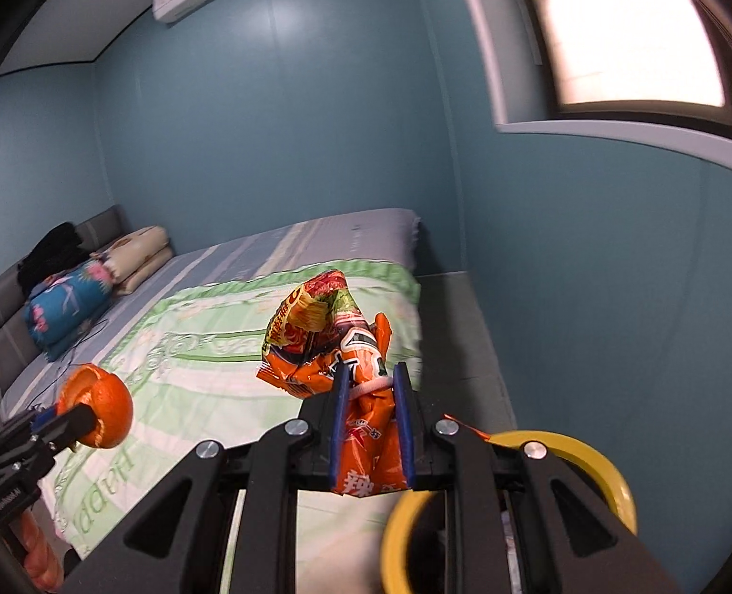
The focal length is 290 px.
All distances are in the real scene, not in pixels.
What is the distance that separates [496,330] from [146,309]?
157.9 centimetres

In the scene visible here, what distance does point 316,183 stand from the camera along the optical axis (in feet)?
5.270

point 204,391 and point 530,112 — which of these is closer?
point 204,391

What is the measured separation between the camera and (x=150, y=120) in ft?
4.652

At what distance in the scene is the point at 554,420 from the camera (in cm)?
50.6

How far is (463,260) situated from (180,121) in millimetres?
2129

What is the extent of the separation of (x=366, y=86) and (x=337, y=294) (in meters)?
1.602

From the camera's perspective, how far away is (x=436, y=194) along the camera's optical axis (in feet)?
5.096

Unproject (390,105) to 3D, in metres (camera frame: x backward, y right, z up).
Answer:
(-1.327, 0.127, 1.026)

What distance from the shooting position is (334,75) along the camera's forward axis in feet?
4.151

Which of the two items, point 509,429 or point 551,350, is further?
point 509,429

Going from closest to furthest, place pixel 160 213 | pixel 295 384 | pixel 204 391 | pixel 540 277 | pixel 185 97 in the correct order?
pixel 295 384 → pixel 204 391 → pixel 540 277 → pixel 185 97 → pixel 160 213

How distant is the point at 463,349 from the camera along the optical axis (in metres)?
1.206

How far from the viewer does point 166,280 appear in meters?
1.438

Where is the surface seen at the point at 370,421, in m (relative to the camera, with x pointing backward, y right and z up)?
(-0.105, 0.002, -0.048)

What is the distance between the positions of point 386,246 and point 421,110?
2.885 ft

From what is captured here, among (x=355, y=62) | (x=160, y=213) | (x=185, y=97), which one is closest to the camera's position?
(x=355, y=62)

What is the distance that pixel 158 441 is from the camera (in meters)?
0.405

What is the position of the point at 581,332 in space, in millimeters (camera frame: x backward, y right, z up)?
(-407, 374, -62)

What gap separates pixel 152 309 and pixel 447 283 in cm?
153.7

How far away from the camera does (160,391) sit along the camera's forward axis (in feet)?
1.750

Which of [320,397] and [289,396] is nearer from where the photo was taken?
[320,397]

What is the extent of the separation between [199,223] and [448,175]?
169.6 centimetres
